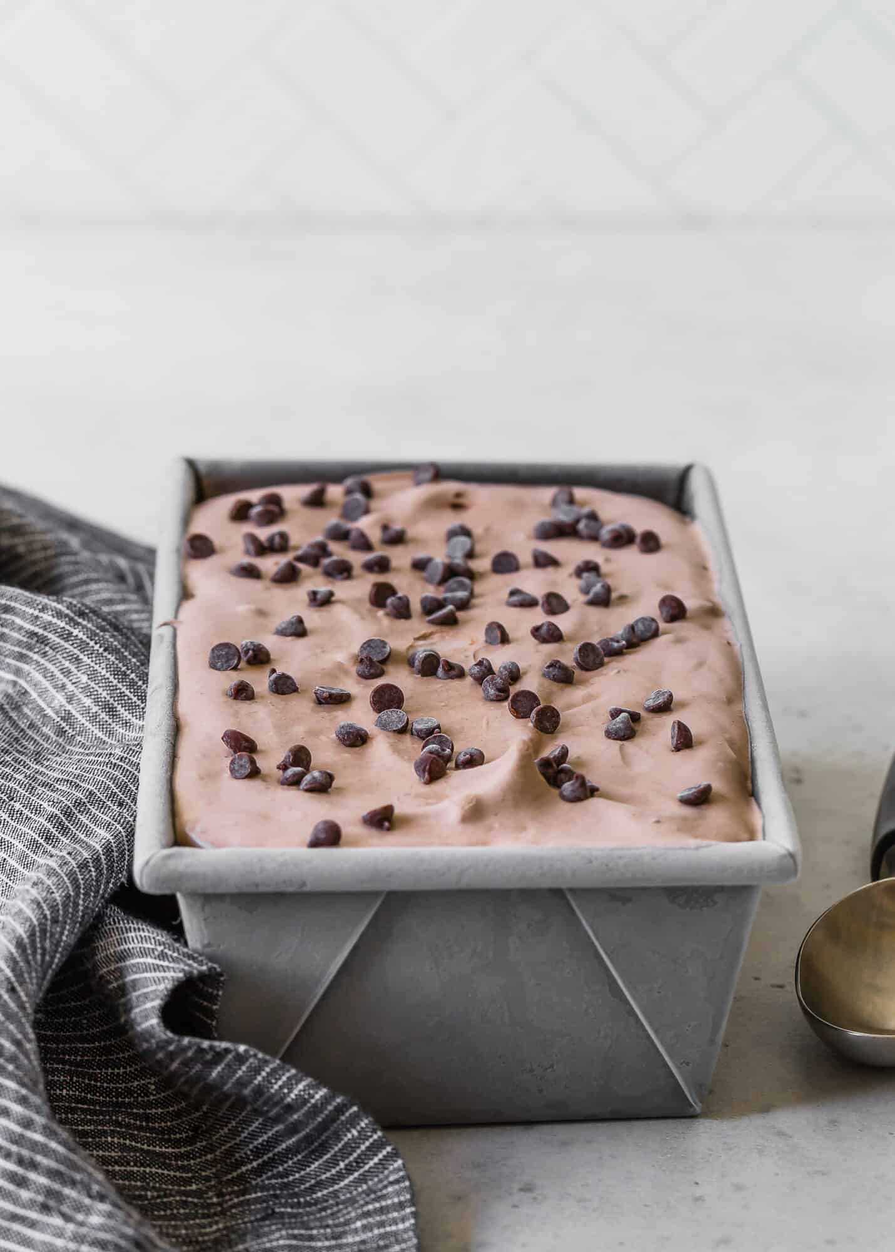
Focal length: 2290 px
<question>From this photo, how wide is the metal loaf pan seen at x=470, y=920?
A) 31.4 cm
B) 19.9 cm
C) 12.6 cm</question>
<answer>C</answer>
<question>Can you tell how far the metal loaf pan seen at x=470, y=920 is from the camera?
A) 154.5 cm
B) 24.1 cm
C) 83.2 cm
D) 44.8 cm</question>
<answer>D</answer>
